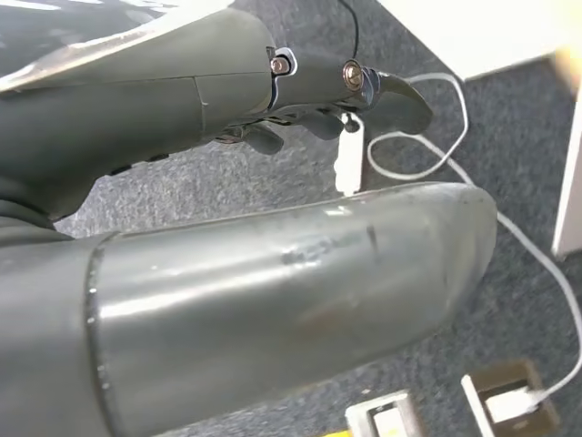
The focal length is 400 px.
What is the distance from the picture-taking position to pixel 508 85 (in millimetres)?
884

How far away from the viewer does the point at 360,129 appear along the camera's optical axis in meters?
0.89

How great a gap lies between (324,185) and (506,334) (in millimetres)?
450

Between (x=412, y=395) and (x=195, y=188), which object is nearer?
(x=412, y=395)

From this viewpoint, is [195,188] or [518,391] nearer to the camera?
[518,391]

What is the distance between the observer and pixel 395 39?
3.420 feet

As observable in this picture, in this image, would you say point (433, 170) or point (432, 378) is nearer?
point (432, 378)

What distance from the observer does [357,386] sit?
640 mm

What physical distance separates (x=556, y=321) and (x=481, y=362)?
14.5 centimetres

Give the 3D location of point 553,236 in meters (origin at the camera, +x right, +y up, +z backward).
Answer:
(0.487, -0.033, -0.696)

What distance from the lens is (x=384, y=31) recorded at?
1.07 metres

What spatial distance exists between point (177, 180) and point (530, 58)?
0.88 metres

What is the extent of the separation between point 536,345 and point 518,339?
27 millimetres

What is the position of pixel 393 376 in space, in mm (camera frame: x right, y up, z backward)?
(170, -262, -640)

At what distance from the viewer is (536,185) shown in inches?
29.56

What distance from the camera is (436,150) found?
33.06 inches

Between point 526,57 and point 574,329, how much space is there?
641 mm

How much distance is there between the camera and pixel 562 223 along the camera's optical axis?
1.811 ft

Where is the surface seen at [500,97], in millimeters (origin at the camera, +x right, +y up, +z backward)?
(481, 277, -872)

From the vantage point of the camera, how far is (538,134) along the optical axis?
0.81 meters

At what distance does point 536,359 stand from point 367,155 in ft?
1.65
